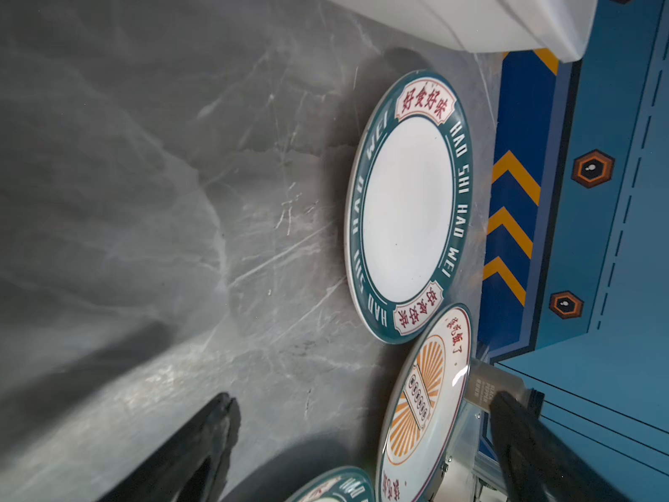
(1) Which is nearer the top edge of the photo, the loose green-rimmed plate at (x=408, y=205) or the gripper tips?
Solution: The loose green-rimmed plate at (x=408, y=205).
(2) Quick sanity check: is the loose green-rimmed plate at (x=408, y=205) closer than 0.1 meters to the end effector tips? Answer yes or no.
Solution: No.
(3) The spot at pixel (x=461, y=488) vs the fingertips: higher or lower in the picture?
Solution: Lower.
